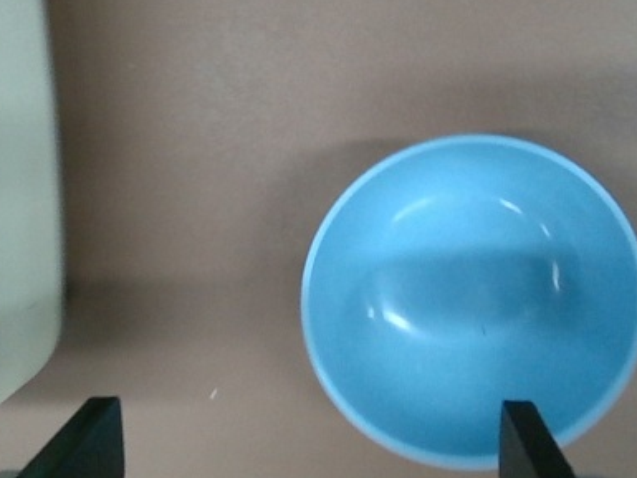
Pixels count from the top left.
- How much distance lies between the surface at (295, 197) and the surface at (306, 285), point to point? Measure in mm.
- Straight line: 61 millimetres.
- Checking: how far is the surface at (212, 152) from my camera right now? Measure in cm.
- 29.8 centimetres.
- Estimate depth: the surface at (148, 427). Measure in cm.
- Its depth is about 33.0 centimetres.
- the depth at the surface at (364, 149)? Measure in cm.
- 29.2 centimetres, roughly.
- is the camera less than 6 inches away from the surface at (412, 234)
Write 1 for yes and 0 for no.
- 0
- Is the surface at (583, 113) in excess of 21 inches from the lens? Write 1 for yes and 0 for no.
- 0
